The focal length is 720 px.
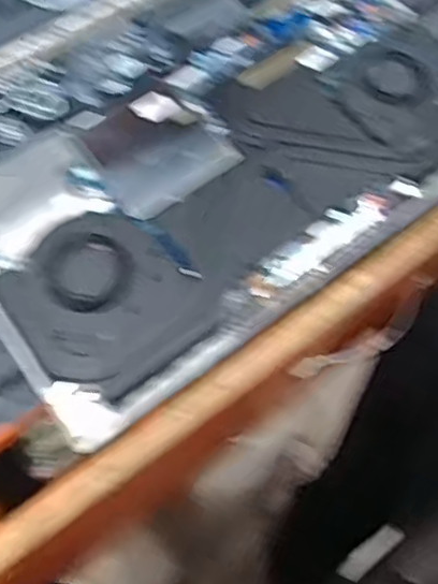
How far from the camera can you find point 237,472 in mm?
1113

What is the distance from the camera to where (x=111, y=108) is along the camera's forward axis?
456mm

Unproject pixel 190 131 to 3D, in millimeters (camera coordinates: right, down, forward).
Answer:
(-18, -103, 457)

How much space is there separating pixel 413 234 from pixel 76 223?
210 millimetres

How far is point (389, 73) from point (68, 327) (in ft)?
0.911

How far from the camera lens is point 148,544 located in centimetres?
107.9

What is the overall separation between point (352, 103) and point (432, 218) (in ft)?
0.296

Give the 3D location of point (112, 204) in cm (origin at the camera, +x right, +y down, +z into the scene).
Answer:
(-6.5, -5.3, 43.1)

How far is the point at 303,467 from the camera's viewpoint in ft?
3.681

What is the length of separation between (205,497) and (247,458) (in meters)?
0.083

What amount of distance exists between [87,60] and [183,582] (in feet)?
2.729

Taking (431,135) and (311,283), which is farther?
(431,135)

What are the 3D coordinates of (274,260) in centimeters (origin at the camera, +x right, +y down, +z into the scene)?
(3.2, -1.9, 42.5)

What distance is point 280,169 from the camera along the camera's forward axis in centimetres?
45.3

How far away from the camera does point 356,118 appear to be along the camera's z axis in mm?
470

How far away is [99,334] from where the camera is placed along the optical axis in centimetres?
39.3

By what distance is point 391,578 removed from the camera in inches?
16.98

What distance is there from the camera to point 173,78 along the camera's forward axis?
47.3 cm

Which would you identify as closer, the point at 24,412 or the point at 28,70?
the point at 24,412

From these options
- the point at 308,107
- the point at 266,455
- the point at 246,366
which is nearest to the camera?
the point at 246,366

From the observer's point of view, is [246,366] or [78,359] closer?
[78,359]

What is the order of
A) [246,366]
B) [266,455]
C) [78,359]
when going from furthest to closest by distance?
[266,455]
[246,366]
[78,359]

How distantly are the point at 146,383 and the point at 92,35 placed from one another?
24.5 centimetres
